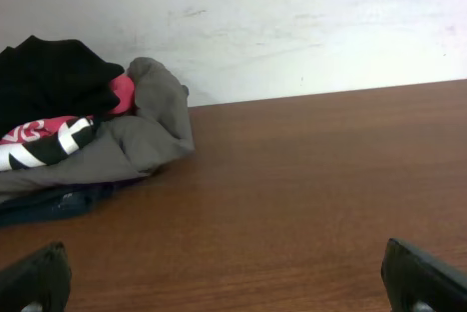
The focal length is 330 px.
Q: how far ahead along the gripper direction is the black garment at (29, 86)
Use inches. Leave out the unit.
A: 12.2
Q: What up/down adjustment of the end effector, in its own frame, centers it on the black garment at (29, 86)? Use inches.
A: down: 1.5
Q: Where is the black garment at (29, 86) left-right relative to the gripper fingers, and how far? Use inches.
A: left: 9.6
